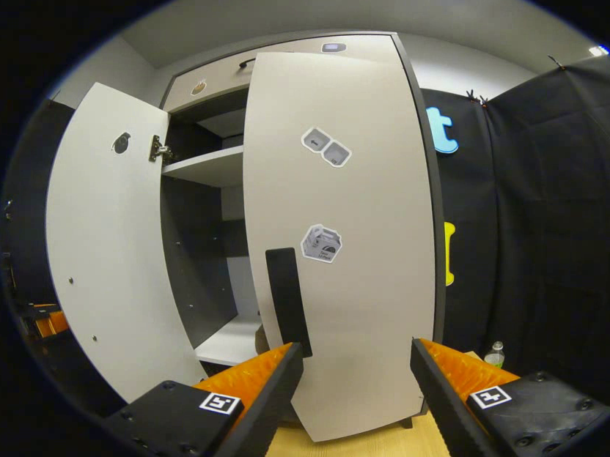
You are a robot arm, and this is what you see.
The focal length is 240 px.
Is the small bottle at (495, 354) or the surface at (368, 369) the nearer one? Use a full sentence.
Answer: Between the small bottle at (495, 354) and the surface at (368, 369), the one closer to the camera is the surface at (368, 369).
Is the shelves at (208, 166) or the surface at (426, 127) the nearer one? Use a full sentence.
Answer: Between the shelves at (208, 166) and the surface at (426, 127), the one closer to the camera is the surface at (426, 127).
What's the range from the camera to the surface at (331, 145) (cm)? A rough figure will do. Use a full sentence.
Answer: From the viewpoint of this photo, the surface at (331, 145) is 32 centimetres away.
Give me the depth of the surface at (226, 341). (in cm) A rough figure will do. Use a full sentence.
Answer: In camera coordinates, the surface at (226, 341) has a depth of 48 centimetres.
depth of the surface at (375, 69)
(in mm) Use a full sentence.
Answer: In this image, the depth of the surface at (375, 69) is roughly 307 millimetres.
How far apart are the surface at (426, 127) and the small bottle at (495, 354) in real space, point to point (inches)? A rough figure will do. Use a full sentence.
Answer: The estimated distance from the small bottle at (495, 354) to the surface at (426, 127) is 28 inches.
